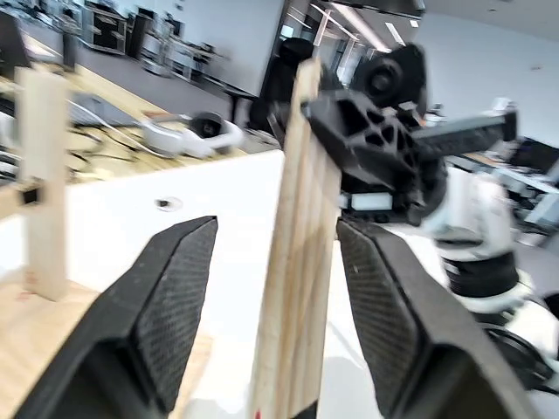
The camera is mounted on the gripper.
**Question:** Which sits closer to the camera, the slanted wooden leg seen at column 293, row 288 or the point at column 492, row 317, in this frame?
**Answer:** slanted wooden leg seen at column 293, row 288

